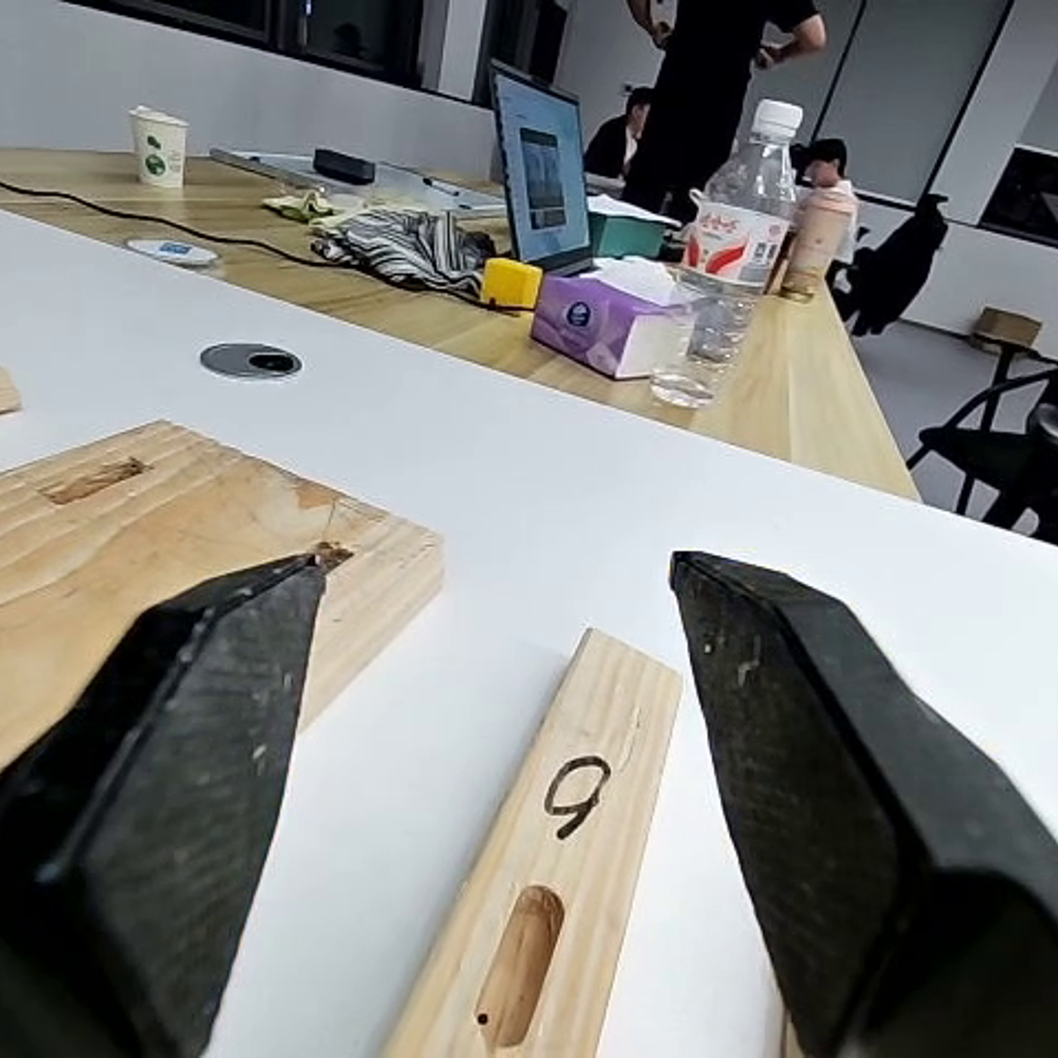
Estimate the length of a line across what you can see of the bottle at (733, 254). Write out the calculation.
True span: about 6.8 cm
Opposite edges: (688, 244), (774, 263)
Span in the image = sqrt((774 - 688)^2 + (263 - 244)^2) = 88 px
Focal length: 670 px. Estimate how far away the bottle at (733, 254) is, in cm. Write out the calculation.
Distance from the camera = focal length * true span / span in the image = 670 * 6.8 / 88 = 51.8 cm
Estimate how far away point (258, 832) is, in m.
0.08
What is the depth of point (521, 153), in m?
0.77
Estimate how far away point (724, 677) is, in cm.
8.3
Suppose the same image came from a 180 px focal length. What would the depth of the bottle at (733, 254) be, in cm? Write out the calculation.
Distance from the camera = focal length * true span / span in the image = 180 * 6.8 / 88 = 13.9 cm
